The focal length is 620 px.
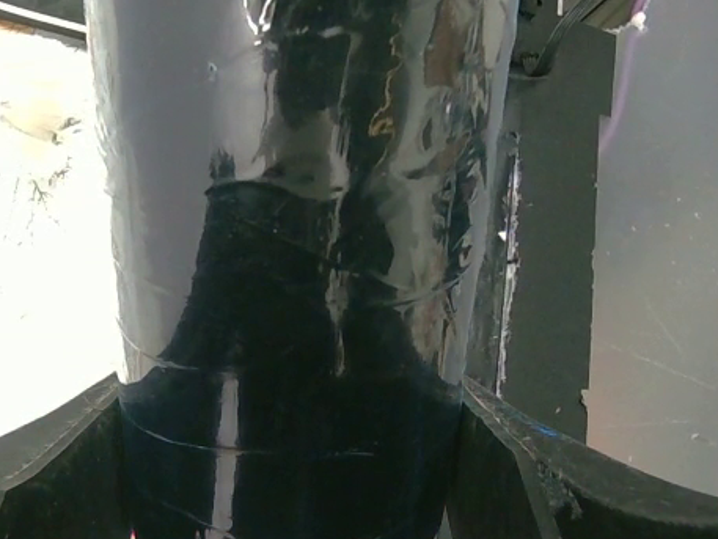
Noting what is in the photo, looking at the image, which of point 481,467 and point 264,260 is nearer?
point 264,260

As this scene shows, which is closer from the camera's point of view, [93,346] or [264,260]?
[264,260]

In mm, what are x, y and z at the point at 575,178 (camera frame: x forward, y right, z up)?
(398, 133, 56)

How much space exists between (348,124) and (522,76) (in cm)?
36.1

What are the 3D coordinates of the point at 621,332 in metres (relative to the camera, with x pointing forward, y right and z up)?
(0.377, 0.154, -0.038)

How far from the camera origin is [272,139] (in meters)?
0.08

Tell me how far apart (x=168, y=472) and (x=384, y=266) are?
50mm

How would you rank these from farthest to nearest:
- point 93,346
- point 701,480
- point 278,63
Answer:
point 701,480 → point 93,346 → point 278,63

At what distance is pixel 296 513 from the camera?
0.312 feet

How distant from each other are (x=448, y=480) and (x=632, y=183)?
34.2cm

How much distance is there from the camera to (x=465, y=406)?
0.12 meters

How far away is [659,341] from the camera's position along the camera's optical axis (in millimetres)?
384

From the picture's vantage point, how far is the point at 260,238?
80 millimetres

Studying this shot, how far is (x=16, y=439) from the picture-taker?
0.09 metres

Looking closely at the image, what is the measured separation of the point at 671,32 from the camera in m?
0.46

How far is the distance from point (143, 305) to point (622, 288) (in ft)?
1.16

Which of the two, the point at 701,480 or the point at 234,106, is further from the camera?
the point at 701,480

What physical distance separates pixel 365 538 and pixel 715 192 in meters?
0.41

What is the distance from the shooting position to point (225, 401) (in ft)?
0.29

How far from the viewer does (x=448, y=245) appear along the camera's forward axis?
0.09 meters

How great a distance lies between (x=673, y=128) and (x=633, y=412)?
0.639ft

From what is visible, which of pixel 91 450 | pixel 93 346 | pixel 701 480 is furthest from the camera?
pixel 701 480

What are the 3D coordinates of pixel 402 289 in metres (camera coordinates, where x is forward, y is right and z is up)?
(0.088, 0.006, -0.003)
